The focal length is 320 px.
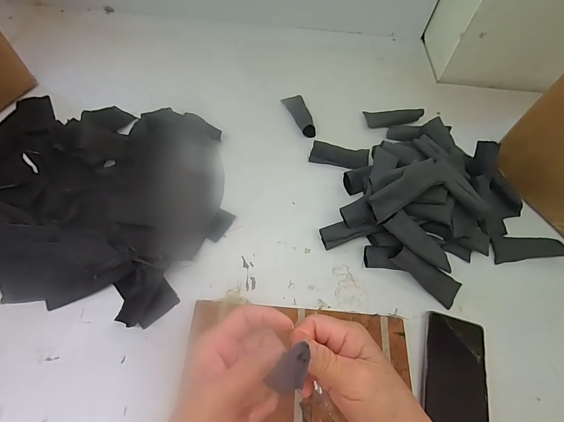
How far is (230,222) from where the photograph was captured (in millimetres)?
482

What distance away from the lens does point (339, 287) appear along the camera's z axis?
1.462 feet

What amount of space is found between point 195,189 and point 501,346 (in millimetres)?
480

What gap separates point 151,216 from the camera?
457 millimetres

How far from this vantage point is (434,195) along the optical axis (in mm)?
448

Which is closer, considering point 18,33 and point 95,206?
point 95,206

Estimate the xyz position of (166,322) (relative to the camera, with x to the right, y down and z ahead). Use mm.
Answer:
(-149, 144, 405)

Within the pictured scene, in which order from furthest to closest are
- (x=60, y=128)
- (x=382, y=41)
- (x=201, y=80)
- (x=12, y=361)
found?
(x=382, y=41), (x=201, y=80), (x=60, y=128), (x=12, y=361)

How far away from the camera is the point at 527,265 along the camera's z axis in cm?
47.3

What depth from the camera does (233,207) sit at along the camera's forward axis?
0.493 meters

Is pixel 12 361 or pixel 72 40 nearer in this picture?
pixel 12 361

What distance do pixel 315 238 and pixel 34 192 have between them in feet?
1.345

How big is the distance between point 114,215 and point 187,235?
10.3 cm

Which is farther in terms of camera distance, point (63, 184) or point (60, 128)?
point (60, 128)

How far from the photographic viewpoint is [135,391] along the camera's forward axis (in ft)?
1.202

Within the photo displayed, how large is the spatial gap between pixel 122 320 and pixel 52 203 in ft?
0.659

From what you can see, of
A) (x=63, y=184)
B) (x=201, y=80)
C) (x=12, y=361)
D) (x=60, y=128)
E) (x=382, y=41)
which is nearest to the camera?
(x=12, y=361)

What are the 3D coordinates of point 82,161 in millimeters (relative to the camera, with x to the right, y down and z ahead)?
(-313, -78, 492)

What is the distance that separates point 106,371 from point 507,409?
0.480m

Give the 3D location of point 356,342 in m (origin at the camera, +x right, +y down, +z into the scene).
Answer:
(0.057, 0.101, 0.243)

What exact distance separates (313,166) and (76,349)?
42.9cm

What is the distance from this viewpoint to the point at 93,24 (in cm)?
75.2

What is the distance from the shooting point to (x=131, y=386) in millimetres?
368
